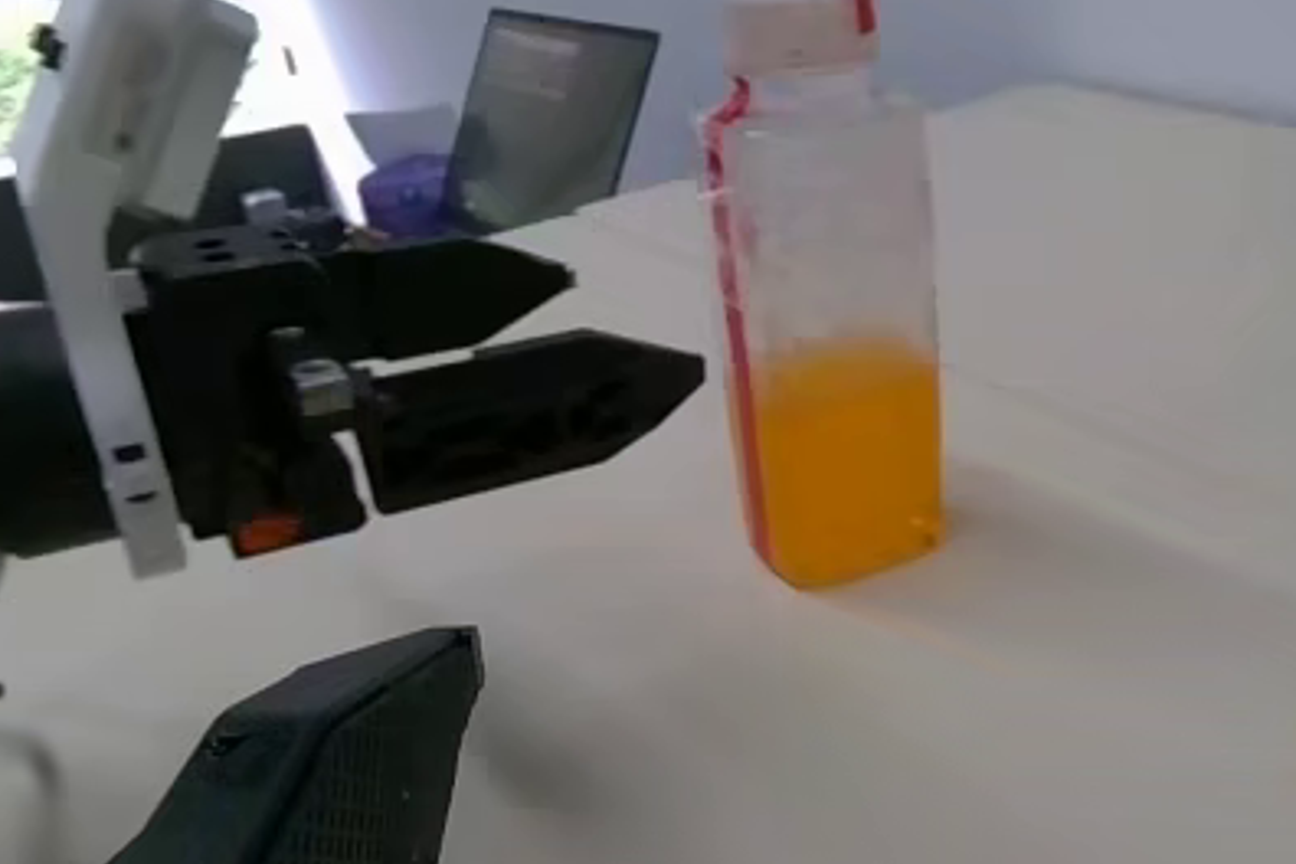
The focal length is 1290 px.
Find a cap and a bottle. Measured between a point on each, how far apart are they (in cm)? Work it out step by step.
Cap: pixel (783, 24), depth ≈ 29.5 cm
Bottle: pixel (819, 194), depth ≈ 31.2 cm
Gap in the image plane ≈ 3.6 cm
Depth gap = 31.2 - 29.5 = 1.7 cm
Straight-line distance = √(gap in the image plane² + depth gap²) = √(3.6² + 1.7²) = 4.0 cm
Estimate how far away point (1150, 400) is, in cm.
45.2
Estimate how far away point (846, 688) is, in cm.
33.0
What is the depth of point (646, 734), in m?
0.321
